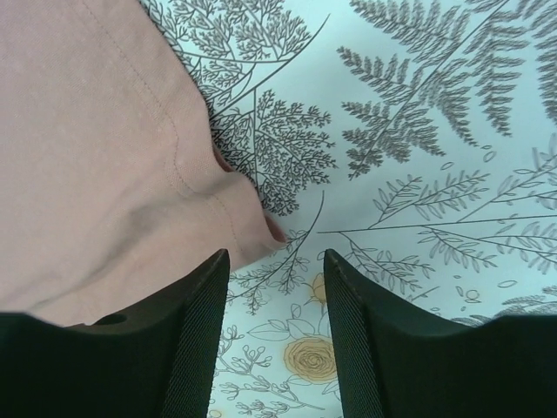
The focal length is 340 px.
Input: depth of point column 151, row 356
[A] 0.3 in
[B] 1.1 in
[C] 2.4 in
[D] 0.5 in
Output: C
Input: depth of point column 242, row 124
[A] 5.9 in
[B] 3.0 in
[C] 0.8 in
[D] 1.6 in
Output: A
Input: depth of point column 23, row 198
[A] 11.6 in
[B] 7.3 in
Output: B
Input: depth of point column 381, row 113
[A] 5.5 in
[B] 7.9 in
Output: A
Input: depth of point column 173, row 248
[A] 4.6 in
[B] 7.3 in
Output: B
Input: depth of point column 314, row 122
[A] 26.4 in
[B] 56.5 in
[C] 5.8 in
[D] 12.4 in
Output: C
